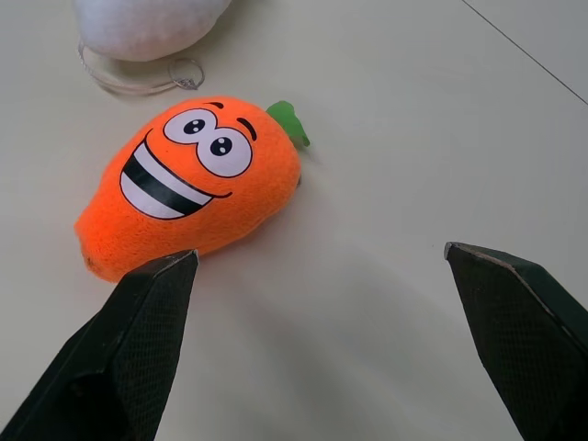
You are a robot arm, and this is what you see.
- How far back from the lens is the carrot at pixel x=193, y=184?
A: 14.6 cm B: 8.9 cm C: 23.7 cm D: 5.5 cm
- A
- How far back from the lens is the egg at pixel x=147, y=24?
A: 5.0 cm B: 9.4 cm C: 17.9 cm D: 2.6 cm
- C
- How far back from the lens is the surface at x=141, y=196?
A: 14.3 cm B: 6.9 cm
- A
